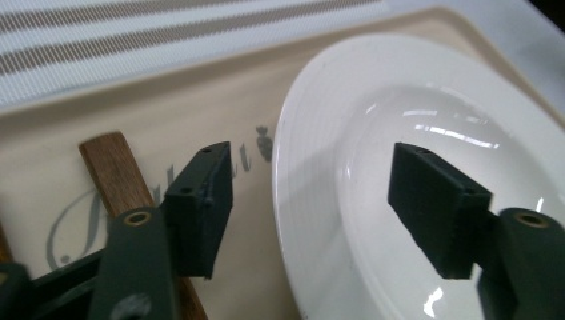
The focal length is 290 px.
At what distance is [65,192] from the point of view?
109 mm

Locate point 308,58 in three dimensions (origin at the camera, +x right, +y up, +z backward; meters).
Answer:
(0.017, 0.066, -0.188)

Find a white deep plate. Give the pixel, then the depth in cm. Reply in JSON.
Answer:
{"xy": [400, 120], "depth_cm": 17.9}

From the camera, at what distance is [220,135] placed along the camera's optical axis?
14.2 cm

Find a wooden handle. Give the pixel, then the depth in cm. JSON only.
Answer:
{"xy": [112, 166], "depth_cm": 10.9}

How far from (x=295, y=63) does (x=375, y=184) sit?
8.8 centimetres

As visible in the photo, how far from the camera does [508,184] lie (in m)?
0.20

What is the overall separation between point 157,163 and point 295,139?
0.06m

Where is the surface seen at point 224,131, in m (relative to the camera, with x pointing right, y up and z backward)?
(-0.029, 0.014, -0.144)

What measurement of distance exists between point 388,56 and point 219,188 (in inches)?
5.34

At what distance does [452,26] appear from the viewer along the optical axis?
27.4 centimetres

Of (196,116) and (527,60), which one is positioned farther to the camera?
(527,60)

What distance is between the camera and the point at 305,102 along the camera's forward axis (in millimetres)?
130

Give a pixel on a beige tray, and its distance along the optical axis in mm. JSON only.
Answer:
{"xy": [132, 106], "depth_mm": 131}

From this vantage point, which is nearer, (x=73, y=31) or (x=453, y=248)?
(x=453, y=248)

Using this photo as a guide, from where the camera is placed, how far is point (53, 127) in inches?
4.52

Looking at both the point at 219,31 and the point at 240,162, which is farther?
the point at 219,31

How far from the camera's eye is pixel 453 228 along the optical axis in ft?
0.23

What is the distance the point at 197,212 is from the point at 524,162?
216mm

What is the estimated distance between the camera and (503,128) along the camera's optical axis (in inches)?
7.36
